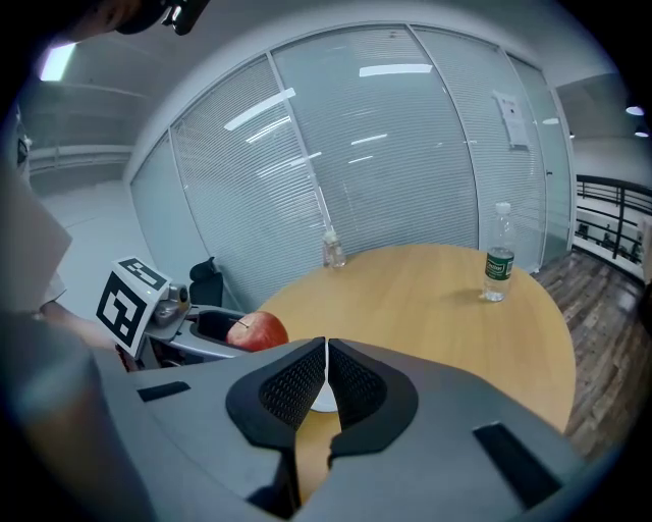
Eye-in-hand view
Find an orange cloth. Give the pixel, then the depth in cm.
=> Not in view.
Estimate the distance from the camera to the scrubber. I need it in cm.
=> Not in the image.
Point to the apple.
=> (257,331)
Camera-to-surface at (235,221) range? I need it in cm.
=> 99.5 cm.
